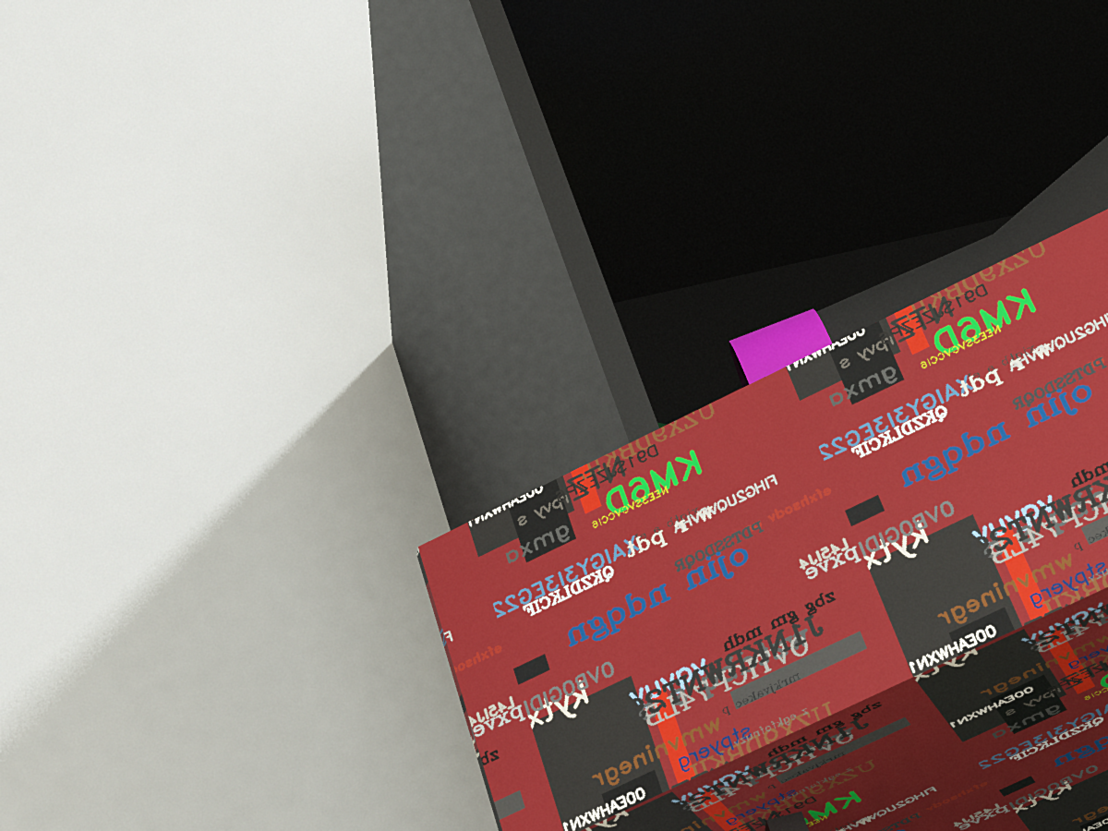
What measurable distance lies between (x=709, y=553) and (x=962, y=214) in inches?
14.12

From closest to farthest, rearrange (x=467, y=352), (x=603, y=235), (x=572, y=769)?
(x=572, y=769) → (x=467, y=352) → (x=603, y=235)

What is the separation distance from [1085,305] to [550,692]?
0.092 m

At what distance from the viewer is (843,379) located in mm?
392

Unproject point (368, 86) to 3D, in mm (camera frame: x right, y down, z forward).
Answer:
(-51, -91, 764)

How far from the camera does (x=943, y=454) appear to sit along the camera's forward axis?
380 millimetres

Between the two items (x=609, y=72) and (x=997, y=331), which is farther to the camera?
(x=609, y=72)

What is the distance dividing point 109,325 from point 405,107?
6.18 inches

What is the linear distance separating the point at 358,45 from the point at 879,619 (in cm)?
43.3

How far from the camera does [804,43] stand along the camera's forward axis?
25.80 inches

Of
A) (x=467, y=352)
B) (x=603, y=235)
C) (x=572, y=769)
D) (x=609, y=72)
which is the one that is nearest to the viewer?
(x=572, y=769)

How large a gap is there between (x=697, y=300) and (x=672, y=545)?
331mm

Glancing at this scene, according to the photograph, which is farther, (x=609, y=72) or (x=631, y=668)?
(x=609, y=72)

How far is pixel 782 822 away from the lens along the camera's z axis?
0.388 metres

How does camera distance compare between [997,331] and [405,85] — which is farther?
[405,85]

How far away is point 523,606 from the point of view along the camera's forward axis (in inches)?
15.58

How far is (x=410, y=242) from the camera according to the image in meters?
0.632

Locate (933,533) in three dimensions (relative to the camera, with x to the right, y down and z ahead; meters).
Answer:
(0.051, 0.016, 0.375)

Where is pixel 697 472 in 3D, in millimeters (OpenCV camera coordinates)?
(20, 8, 394)

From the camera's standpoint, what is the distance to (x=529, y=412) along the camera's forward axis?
0.516 m

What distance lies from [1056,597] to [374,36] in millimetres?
293

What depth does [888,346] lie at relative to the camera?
0.391m

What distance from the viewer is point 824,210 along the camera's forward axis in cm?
71.0
